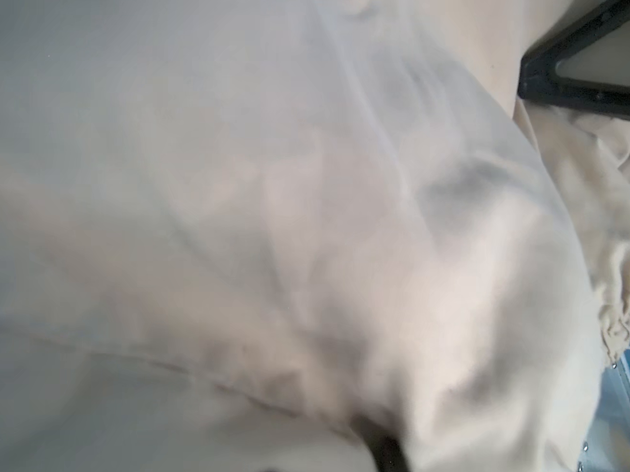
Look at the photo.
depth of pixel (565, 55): 128 millimeters
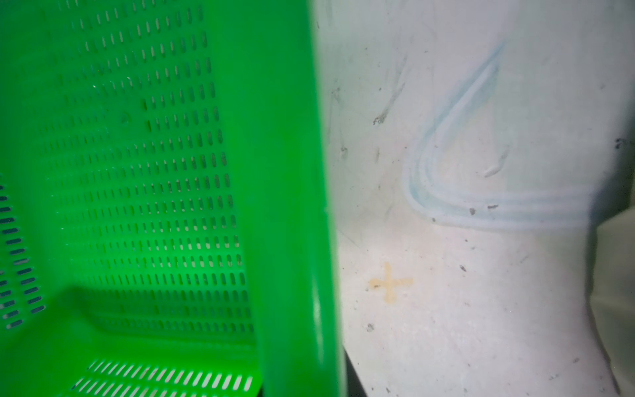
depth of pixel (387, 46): 111 millimeters
